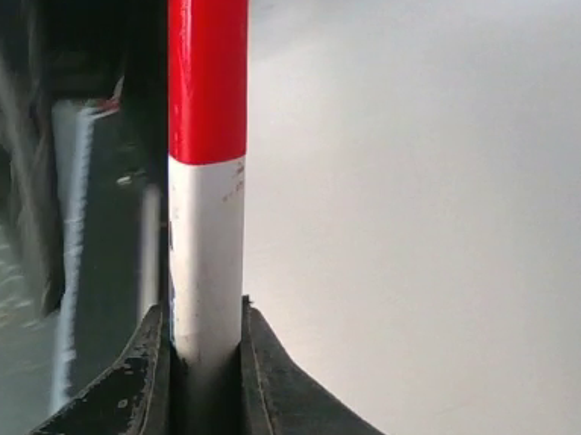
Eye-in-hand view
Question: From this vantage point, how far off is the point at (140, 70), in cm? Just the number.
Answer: 18.4

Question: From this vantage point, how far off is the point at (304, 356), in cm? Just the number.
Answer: 39.5

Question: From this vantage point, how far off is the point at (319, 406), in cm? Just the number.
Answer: 9.0

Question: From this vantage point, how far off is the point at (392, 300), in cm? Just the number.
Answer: 39.4

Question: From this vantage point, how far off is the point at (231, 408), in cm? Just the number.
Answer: 11.2

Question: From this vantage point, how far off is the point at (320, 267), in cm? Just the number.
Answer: 42.1

